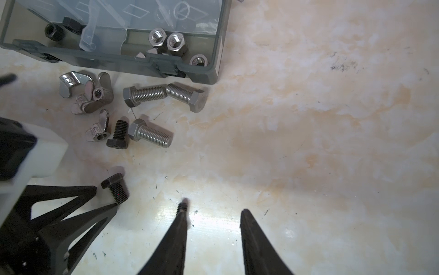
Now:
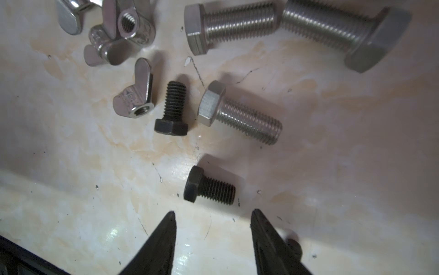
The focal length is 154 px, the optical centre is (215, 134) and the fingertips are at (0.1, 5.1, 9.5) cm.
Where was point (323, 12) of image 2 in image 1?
[178, 89]
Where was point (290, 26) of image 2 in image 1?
[170, 95]
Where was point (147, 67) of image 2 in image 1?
[106, 113]
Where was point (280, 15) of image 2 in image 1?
[165, 90]
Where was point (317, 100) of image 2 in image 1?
[188, 125]
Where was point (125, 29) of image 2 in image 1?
[96, 96]
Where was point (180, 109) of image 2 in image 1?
[122, 134]
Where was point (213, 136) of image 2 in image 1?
[142, 148]
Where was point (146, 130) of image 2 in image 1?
[104, 149]
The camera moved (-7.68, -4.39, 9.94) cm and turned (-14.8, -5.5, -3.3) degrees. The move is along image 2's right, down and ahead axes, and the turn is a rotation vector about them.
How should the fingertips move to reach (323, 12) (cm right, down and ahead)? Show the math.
In image 1: (178, 89)
Lens distortion: small
With the camera's turn undone = (178, 89) rotated by (14.8, 5.5, 3.3) degrees = (194, 41)
Shift in x = 194 - 323 = -129 px
Pixels from centre = 194 - 215 = -21 px
Depth = (focal length * move right - pixels from centre * move ahead) / shift = (154 * (-7.68) - (-21) * 9.94) / (-129) = (-1182.72 - (-208.74)) / (-129) = -973.98 / (-129) = 7.6 cm
Right of the camera: about 5.3 cm
Down from the camera: about -5.7 cm
Offset = (right, down, depth) - fingertips = (5.3, -5.7, 7.6) - (0.1, 5.1, 9.5) = (5.2, -10.8, -1.9) cm
Would closing now pinch that exact spot? no
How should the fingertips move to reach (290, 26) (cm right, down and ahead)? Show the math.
In image 1: (170, 95)
Lens distortion: small
With the camera's turn undone = (170, 95) rotated by (14.8, 5.5, 3.3) degrees = (185, 48)
Shift in x = 185 - 290 = -105 px
Pixels from centre = 185 - 215 = -30 px
Depth = (focal length * move right - pixels from centre * move ahead) / shift = (154 * (-7.68) - (-30) * 9.94) / (-105) = (-1182.72 - (-298.2)) / (-105) = -884.52 / (-105) = 8.4 cm
Right of the camera: about 4.1 cm
Down from the camera: about -5.4 cm
Offset = (right, down, depth) - fingertips = (4.1, -5.4, 8.4) - (0.1, 5.1, 9.5) = (4.0, -10.5, -1.1) cm
Would closing now pinch that exact spot? no
